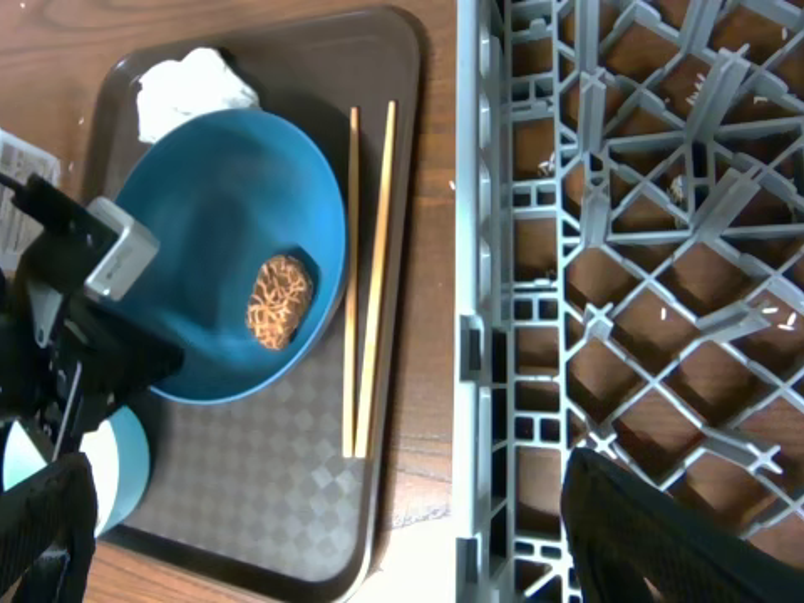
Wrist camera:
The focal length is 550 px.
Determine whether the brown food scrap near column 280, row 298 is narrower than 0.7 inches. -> no
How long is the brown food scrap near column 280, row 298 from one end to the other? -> about 2.5 inches
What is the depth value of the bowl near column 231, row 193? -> about 16.5 inches
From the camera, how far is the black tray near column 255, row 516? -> about 14.9 inches
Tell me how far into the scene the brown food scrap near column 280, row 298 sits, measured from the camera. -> about 14.3 inches
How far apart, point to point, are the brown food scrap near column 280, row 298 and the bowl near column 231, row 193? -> about 4.2 inches
